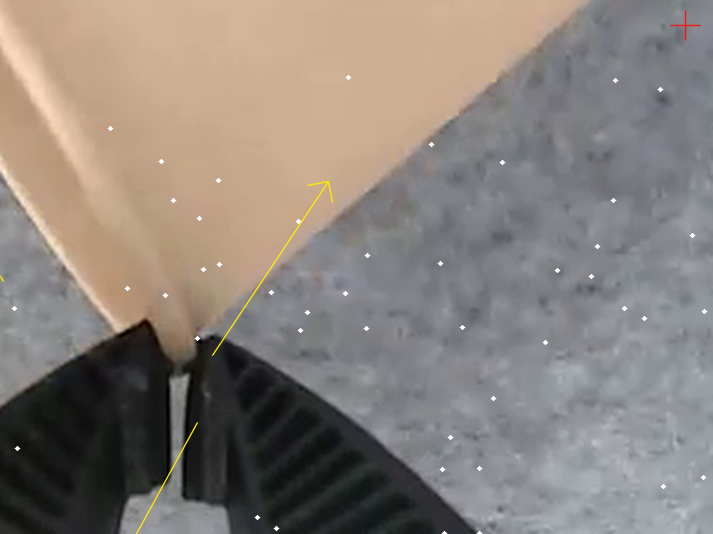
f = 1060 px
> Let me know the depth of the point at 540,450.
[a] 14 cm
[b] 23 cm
b
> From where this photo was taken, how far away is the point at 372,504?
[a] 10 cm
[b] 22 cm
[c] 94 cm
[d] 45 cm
a
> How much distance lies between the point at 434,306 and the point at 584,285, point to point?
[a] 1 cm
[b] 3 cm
b
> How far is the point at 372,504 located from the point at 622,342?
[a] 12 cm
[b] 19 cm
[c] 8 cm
a
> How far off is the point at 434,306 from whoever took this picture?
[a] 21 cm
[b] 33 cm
a
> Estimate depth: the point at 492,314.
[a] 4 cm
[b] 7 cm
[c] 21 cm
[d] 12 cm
c
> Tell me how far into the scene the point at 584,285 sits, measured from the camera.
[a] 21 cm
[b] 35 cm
a
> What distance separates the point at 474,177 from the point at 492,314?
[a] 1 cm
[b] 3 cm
b
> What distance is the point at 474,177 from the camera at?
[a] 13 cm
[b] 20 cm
b
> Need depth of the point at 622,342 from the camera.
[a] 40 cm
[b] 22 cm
b
